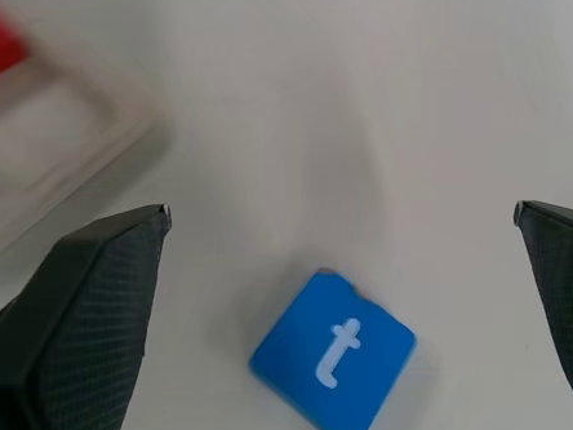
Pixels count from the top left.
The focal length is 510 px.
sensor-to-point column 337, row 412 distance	127 mm
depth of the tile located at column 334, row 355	132 mm
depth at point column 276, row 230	149 mm
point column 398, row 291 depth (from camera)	146 mm
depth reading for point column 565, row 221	83 mm
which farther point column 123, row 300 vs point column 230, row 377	point column 230, row 377
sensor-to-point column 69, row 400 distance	65 mm
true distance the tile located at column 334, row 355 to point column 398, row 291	28 mm
